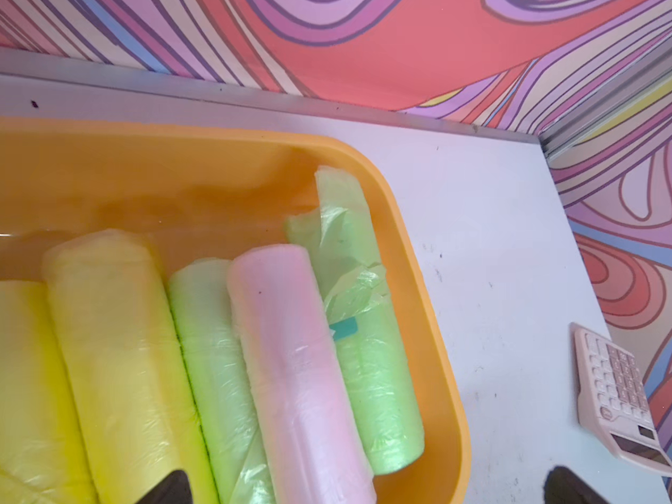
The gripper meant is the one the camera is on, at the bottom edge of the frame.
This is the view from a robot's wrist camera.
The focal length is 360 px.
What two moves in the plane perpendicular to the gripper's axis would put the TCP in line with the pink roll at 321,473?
2.0 cm left, 6.0 cm down
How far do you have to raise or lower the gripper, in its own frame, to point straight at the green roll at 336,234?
2.1 cm up
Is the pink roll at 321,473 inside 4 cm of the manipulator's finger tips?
no
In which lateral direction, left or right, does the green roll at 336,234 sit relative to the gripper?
left
